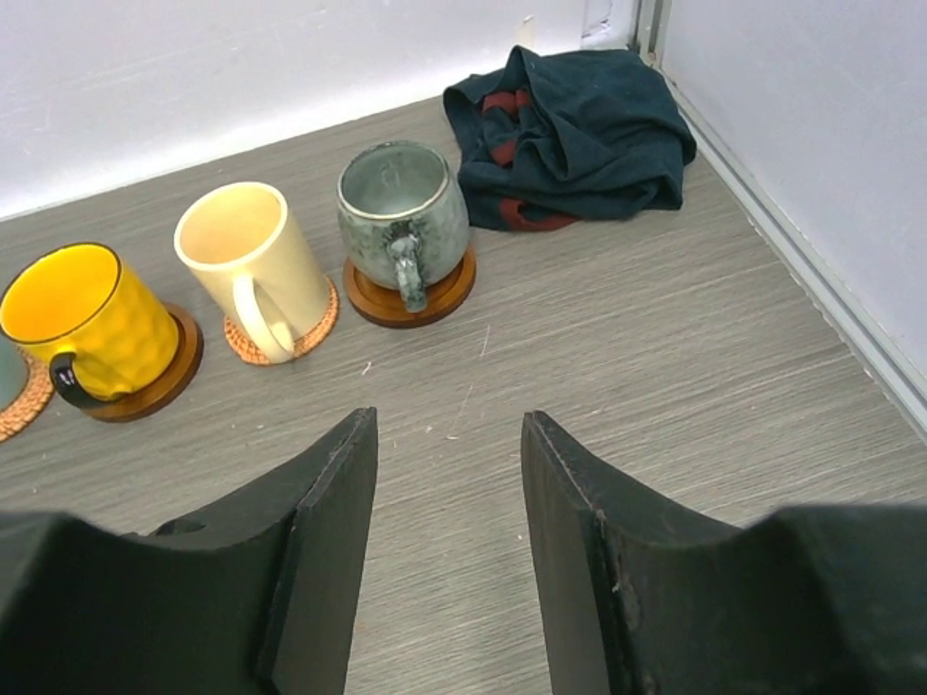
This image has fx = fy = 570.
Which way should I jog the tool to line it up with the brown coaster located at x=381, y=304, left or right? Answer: Left
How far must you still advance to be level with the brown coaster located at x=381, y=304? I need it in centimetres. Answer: About 23.4 cm
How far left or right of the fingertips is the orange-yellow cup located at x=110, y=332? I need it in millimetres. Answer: Left by 233 mm
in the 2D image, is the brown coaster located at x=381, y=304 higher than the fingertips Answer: Yes
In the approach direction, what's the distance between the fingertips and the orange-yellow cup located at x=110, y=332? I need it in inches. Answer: About 6.9 in
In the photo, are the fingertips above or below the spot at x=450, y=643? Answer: Above
